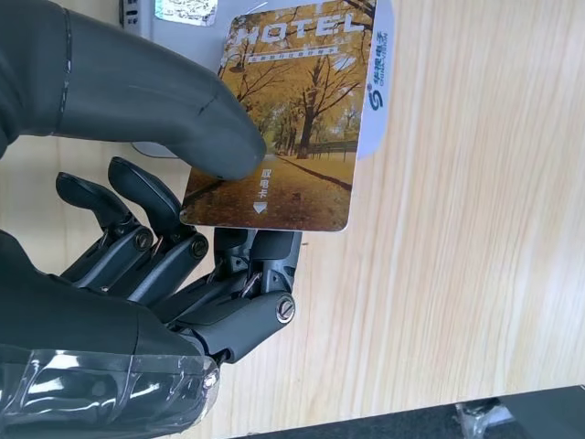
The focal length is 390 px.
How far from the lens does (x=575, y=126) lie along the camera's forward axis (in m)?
0.291

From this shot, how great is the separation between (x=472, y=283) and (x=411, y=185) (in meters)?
0.090

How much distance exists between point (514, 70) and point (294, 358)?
0.746ft

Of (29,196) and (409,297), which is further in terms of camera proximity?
(409,297)

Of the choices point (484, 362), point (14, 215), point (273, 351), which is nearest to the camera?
point (14, 215)

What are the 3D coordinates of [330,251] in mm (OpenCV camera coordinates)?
(22, 19, 232)

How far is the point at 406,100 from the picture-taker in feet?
0.768

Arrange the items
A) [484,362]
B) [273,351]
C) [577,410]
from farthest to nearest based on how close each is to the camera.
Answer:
1. [577,410]
2. [484,362]
3. [273,351]

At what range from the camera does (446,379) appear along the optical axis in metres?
0.291

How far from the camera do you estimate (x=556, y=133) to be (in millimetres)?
285

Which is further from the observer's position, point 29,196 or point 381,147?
point 381,147

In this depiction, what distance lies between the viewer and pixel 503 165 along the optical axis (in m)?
0.273

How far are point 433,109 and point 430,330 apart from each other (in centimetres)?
14.6

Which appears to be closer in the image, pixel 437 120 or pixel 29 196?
pixel 29 196

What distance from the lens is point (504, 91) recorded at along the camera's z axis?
0.857 ft

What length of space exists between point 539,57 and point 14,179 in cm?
31.4

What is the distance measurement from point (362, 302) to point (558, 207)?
0.556 feet

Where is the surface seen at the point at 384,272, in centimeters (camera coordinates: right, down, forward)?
(5.7, 3.3, 25.0)

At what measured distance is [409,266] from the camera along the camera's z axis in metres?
0.257

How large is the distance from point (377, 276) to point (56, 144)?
19.1 centimetres

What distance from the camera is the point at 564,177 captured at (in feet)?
0.973

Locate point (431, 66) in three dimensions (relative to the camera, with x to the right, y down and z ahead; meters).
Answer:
(0.081, -0.090, 0.238)

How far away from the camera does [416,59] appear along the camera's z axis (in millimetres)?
233
